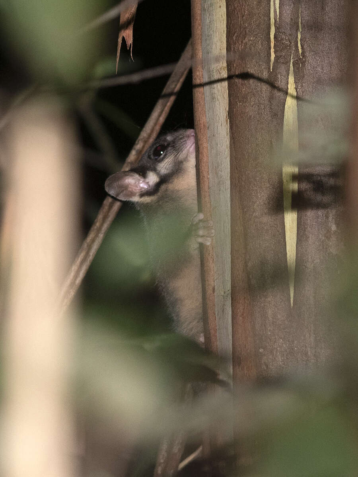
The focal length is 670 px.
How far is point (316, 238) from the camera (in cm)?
22.0
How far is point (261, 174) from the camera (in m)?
0.227
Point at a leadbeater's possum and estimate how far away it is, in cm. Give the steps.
Pixel: (171, 222)
Edge pixels: (156, 139), (191, 336)
Apparent span = √((191 − 156)² + (336 − 139)²) = 200 px
Actual span ≈ 10.5 cm
Distance = focal length × actual span ÷ apparent span = 670 × 10.5 ÷ 200 = 35.2 cm
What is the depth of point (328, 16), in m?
0.225
